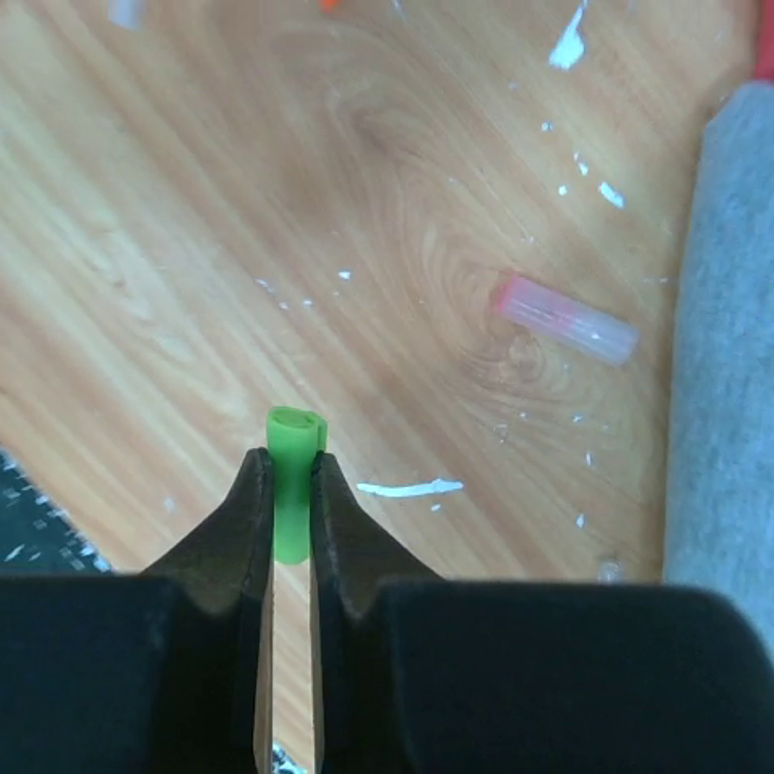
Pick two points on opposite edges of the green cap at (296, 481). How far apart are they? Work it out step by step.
Physical size ≈ 3.5 cm
Edge pixels: (296, 408), (296, 563)
Size in pixels = 563 - 408 = 155 px
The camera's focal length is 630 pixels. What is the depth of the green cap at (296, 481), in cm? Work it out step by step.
Distance from the camera = focal length × physical size / size in pixels = 630 × 3.5 / 155 = 14.2 cm
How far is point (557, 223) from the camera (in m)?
0.180
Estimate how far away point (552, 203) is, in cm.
17.9
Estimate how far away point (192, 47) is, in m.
0.185
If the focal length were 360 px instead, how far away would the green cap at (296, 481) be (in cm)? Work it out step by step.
Distance from the camera = focal length × physical size / size in pixels = 360 × 3.5 / 155 = 8.1 cm
